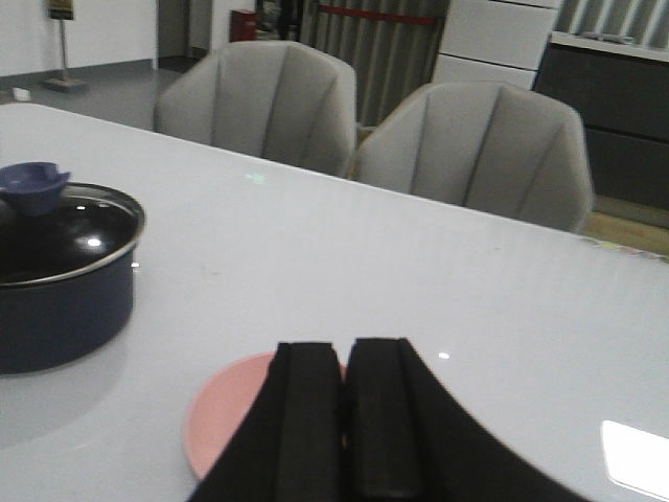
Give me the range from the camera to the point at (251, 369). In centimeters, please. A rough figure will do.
Around 39cm.
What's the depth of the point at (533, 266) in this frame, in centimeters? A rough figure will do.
Around 72cm.
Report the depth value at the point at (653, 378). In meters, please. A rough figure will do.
Around 0.53m.
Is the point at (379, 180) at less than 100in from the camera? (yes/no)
Yes.
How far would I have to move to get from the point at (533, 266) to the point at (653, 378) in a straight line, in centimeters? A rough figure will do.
Around 22cm.
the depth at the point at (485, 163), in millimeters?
Around 1125mm.
